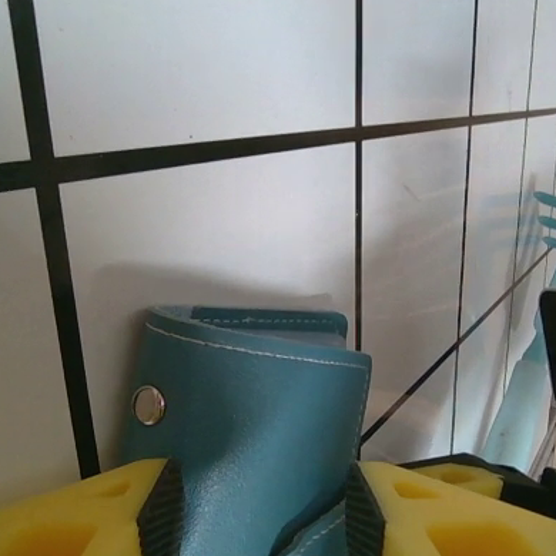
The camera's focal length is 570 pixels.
- my fingertips and the silver snap at x=148, y=405, less than 5 cm apart? Write 1 for yes and 0 for no.
- 1
